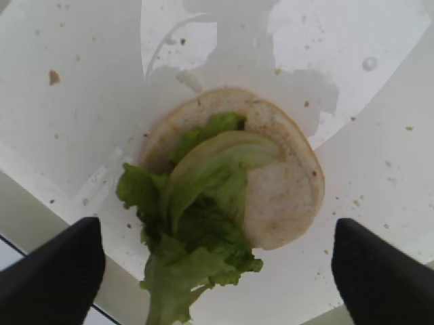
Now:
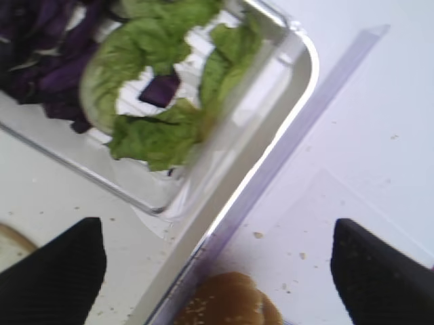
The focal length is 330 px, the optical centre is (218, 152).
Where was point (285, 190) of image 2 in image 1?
out of view
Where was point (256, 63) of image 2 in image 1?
out of view
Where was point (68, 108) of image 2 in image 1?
out of view
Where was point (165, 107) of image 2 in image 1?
out of view
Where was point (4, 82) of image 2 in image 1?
out of view
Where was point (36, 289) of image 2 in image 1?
on the gripper
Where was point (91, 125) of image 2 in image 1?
out of view
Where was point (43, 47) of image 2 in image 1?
out of view
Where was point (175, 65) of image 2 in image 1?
out of view
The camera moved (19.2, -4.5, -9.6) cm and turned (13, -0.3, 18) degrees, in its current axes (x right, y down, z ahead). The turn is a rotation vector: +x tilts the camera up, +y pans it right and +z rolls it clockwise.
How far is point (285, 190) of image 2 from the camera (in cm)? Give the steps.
Same point in image 1: out of view, so can't triangulate
Depth ~ 25.6 cm
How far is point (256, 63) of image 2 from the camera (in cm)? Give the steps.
Same point in image 1: out of view, so can't triangulate
Depth ~ 22.1 cm
